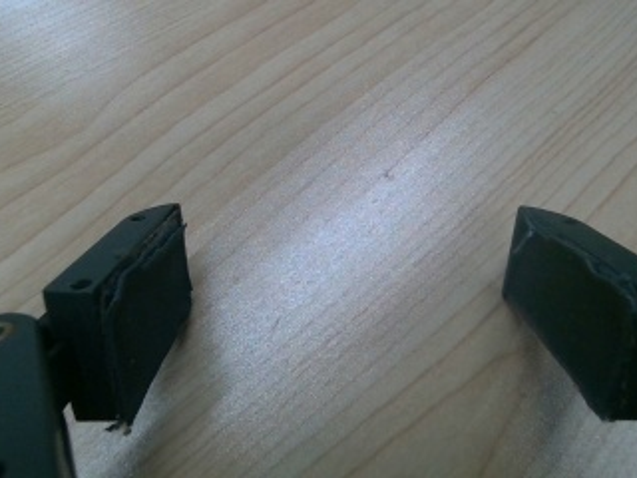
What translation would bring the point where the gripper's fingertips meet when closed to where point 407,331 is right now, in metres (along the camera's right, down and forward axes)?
(0.010, 0.020, -0.010)

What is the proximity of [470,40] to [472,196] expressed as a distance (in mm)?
60

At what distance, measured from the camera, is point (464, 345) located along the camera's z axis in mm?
101

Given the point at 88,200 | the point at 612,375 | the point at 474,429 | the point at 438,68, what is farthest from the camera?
the point at 438,68

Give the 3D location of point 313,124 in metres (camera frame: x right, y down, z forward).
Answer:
(-0.001, -0.034, 0.127)

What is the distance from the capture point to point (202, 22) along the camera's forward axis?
144 mm

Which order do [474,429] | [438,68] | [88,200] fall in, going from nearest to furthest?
1. [474,429]
2. [88,200]
3. [438,68]

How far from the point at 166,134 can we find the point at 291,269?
2.19 inches

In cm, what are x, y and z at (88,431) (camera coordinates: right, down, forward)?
(-4.8, 4.0, 8.9)

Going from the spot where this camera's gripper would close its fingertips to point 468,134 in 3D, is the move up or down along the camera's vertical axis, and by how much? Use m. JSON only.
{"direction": "up", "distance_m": 0.033}

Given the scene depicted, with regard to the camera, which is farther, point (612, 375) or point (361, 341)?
point (361, 341)

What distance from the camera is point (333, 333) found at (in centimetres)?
10.1

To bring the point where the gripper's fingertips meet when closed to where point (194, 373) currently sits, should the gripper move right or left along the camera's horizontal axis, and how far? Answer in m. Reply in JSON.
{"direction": "left", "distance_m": 0.038}

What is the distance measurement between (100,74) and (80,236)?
56 millimetres

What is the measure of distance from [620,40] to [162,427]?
181mm

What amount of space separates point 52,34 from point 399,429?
158 mm

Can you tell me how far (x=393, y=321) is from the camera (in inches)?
4.04

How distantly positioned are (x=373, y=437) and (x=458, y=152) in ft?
0.261

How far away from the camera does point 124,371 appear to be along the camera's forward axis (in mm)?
69

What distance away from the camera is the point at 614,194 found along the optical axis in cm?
11.9

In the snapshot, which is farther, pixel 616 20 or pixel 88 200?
pixel 616 20

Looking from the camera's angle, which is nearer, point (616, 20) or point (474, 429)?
point (474, 429)

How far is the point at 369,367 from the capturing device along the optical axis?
0.322 feet

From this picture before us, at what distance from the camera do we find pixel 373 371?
9.8 cm

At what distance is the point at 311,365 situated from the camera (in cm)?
9.8

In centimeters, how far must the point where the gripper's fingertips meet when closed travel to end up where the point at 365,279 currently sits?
0.9

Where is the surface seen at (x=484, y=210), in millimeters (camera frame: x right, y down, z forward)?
(45, -8, 116)
